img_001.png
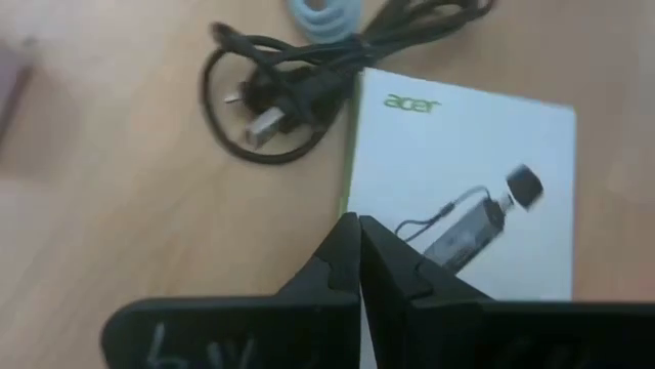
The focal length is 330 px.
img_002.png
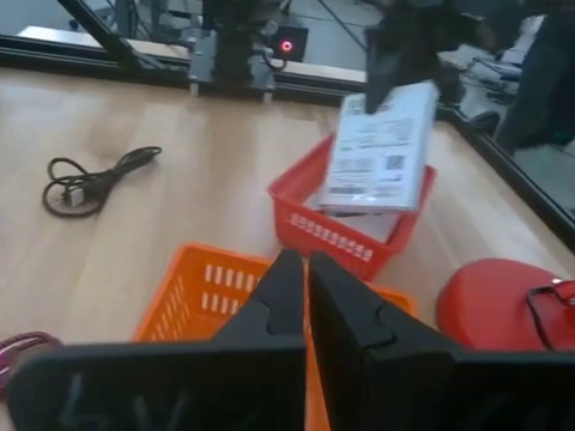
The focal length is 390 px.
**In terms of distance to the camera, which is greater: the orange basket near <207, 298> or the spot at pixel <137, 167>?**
spot at pixel <137, 167>

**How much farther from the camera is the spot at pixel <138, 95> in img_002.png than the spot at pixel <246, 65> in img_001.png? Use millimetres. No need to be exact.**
399

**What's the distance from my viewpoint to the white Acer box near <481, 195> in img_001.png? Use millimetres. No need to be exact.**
123

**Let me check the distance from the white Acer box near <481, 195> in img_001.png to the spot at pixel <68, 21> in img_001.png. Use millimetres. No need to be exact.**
171

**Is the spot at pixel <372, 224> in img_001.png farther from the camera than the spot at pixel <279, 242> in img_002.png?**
No.

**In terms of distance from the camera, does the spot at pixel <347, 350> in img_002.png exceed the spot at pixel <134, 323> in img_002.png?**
No.

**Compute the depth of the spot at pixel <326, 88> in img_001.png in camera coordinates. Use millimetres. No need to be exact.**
127

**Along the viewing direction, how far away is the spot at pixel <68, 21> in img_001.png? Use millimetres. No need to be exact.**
128

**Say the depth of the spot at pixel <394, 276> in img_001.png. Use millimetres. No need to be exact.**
68

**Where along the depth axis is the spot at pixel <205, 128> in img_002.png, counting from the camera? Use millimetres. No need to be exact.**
494

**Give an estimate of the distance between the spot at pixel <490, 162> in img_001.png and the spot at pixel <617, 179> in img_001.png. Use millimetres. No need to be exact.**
62

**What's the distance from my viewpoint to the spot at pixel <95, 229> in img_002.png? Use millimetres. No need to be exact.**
324

